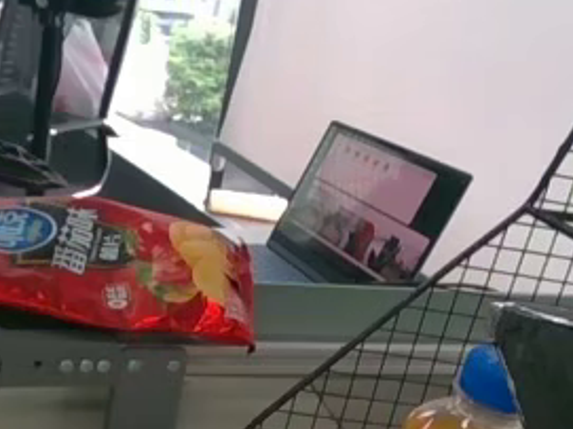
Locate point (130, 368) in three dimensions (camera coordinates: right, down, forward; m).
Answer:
(-0.089, 0.088, 0.468)

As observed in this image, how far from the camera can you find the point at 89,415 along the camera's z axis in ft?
1.72

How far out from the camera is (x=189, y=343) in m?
0.48

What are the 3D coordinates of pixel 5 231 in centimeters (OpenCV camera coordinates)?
(-15.8, 1.0, 45.3)

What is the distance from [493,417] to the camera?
32.1cm

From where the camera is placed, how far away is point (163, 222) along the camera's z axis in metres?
0.51

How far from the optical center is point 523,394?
100 millimetres

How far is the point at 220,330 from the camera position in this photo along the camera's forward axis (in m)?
0.47

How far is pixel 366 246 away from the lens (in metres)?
1.07

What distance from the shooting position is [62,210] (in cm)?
48.1

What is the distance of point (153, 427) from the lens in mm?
498

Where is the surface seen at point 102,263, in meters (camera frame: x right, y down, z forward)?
(-0.104, 0.028, 0.463)
